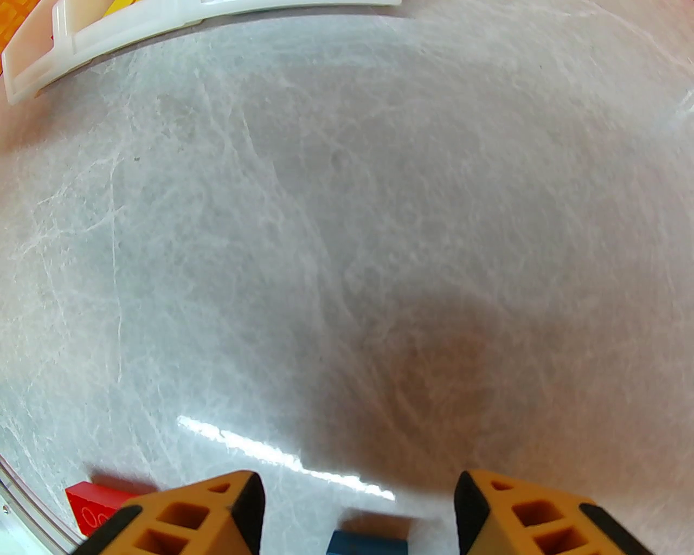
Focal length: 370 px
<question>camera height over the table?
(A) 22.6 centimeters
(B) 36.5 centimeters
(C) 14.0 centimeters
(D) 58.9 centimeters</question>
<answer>C</answer>
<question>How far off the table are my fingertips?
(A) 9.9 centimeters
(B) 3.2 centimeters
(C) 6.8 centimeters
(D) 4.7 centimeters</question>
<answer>D</answer>
